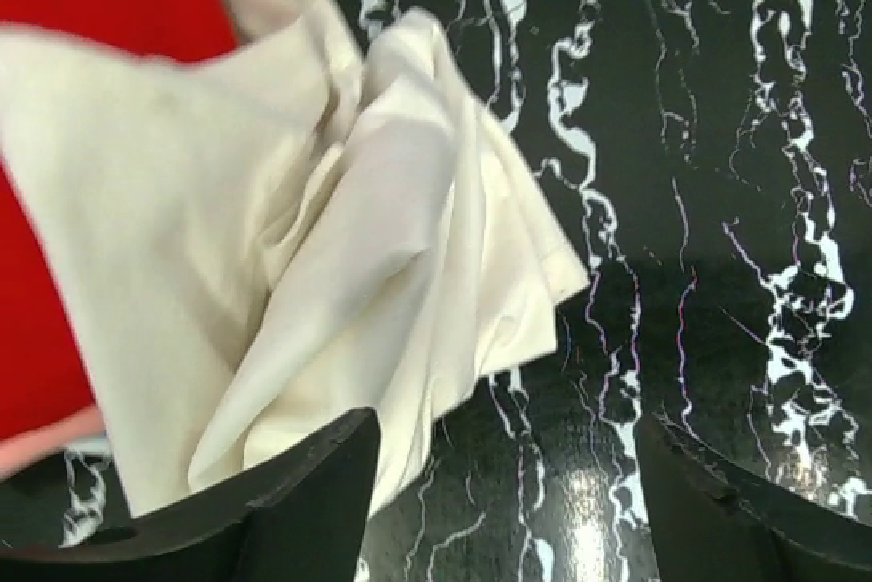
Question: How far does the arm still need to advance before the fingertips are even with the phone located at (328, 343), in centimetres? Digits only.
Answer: can't see any phone

